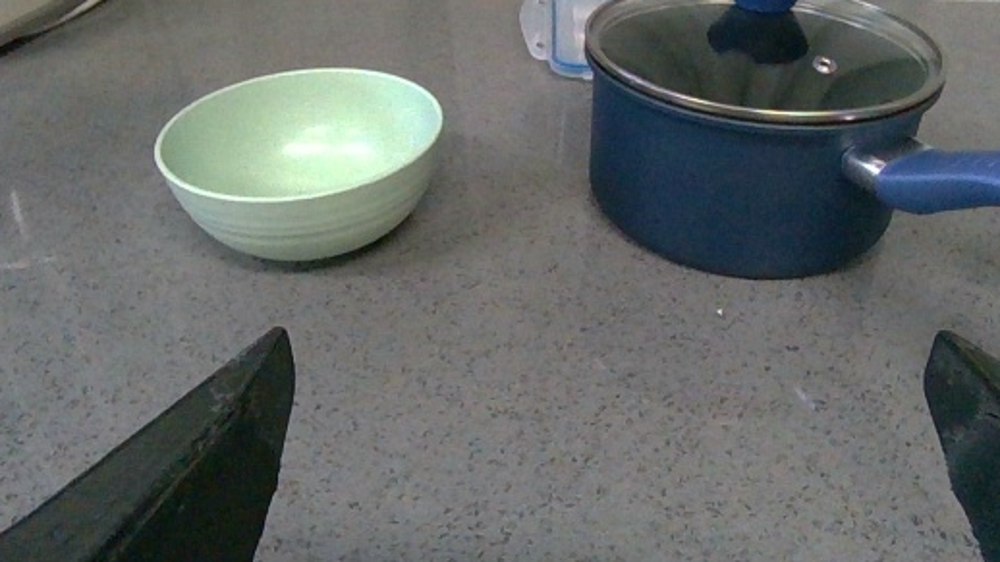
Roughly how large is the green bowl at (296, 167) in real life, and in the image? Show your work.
Actual size ≈ 12.2 cm
Edge pixels: (157, 165), (433, 165)
Size in the image = 433 − 157 = 276 px
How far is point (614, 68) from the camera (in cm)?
34.0
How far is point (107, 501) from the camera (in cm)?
6.8
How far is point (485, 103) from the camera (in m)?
0.52
